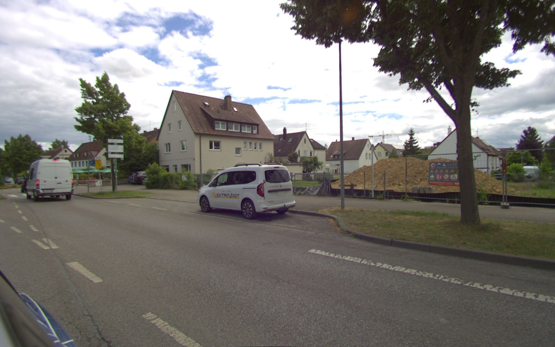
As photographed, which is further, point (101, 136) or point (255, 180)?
point (101, 136)

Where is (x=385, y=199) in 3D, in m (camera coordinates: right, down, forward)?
(5.12, 1.22, 13.17)

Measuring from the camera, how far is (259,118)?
48.4m

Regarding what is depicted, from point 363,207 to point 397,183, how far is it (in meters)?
13.1

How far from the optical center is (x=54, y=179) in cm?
1787

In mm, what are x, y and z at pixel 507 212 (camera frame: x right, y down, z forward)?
(7178, 1183, 8840)

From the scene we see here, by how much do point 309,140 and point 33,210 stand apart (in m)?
46.3

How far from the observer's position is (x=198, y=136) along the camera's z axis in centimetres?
3665

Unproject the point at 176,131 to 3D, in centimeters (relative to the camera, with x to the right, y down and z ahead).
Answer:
(-1315, -548, 3933)

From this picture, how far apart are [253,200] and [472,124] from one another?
6.25 m

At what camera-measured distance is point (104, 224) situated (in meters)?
9.09

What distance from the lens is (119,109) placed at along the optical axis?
23361mm

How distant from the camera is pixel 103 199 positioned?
1953 cm

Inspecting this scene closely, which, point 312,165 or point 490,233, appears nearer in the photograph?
point 490,233

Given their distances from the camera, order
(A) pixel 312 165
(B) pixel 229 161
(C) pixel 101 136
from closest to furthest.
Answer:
1. (C) pixel 101 136
2. (B) pixel 229 161
3. (A) pixel 312 165

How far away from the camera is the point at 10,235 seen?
24.5 ft

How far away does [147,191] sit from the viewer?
84.3ft

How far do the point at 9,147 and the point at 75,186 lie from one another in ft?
235

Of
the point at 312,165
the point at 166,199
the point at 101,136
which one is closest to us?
the point at 166,199

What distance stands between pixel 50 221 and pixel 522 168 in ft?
175

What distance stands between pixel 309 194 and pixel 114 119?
18.0 m

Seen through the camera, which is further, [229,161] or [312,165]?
[312,165]

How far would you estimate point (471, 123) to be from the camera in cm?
649
